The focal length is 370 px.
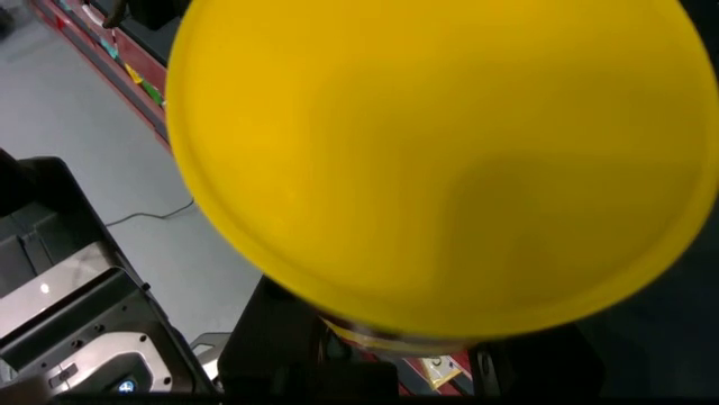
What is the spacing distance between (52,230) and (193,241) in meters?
0.93

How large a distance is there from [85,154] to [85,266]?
138.9 cm

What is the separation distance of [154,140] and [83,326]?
4.398ft

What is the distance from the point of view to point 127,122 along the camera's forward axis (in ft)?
5.29

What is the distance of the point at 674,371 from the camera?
0.23 m

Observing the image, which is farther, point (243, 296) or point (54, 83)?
point (54, 83)

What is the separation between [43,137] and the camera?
155.8 cm

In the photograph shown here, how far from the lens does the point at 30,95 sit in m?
1.64

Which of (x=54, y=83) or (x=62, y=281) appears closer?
(x=62, y=281)

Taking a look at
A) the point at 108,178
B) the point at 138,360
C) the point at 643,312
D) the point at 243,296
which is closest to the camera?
the point at 643,312

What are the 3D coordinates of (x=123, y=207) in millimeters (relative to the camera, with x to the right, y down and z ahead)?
(-921, 16, 1444)

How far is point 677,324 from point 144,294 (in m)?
0.52

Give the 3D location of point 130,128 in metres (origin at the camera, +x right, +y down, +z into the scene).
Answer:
(-0.987, -0.325, 1.599)

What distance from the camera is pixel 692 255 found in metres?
0.26

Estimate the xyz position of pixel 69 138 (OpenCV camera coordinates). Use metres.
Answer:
(-1.229, -0.276, 1.565)

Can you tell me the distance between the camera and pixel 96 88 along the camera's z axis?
66.07 inches

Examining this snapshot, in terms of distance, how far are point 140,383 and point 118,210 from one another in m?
1.27

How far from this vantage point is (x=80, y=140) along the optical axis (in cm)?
156.8

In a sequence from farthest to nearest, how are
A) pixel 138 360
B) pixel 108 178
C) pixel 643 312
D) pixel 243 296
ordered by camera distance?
pixel 108 178, pixel 243 296, pixel 138 360, pixel 643 312

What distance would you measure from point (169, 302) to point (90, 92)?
1.08 m

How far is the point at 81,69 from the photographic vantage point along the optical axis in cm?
171.4

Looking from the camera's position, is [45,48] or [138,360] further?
[45,48]

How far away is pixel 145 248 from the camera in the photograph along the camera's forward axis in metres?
1.37
